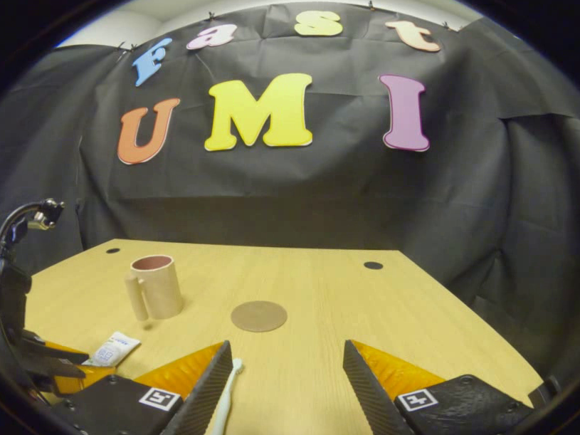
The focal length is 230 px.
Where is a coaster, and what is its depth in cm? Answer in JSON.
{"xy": [258, 315], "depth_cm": 35.1}
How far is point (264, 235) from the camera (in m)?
0.716
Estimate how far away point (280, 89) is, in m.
0.571
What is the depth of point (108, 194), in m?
0.731
